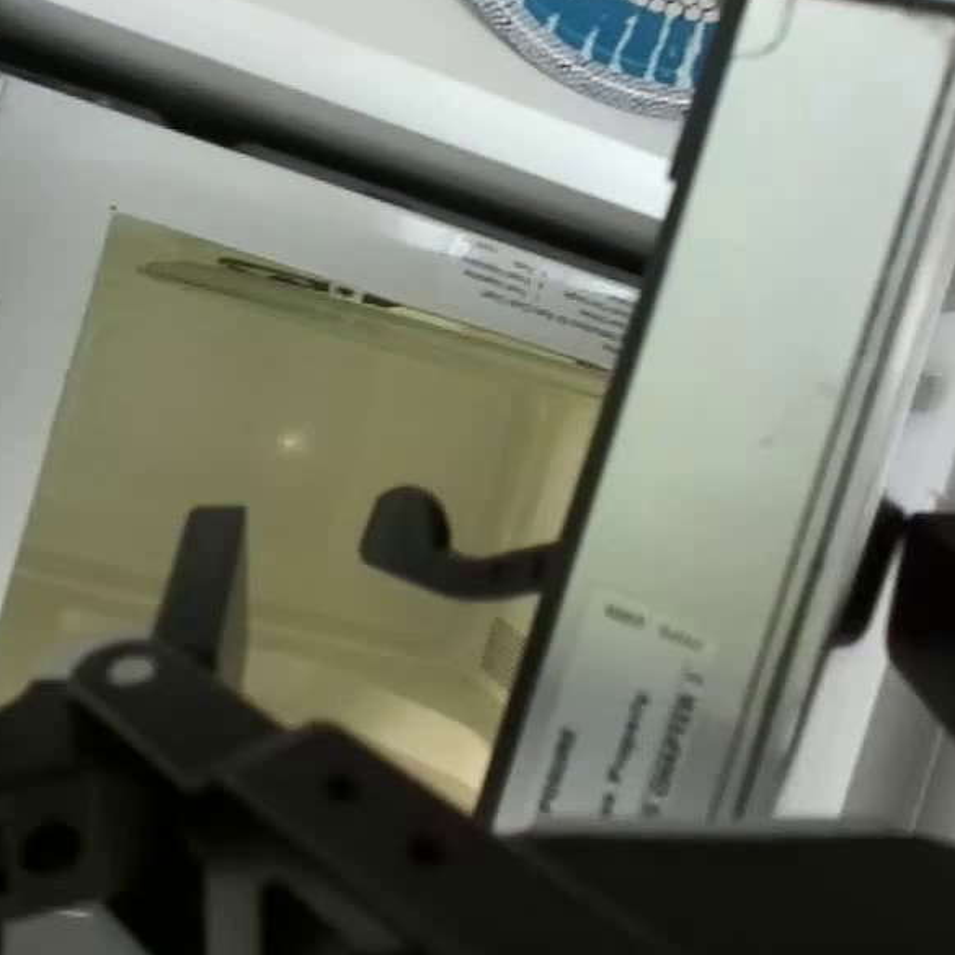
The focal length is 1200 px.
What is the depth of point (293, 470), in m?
0.75
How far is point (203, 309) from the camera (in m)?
0.72
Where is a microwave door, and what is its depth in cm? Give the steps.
Position in the image: (768, 390)
Opposite edges: (616, 377), (893, 451)
Size in the image = sqrt((893 - 616)**2 + (451 - 377)**2) = 287 px
Physical size ~ 3.5 cm
Depth = focal length * physical size / size in the image = 1200 * 3.5 / 287 = 14.6 cm
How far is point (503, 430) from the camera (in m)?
0.78
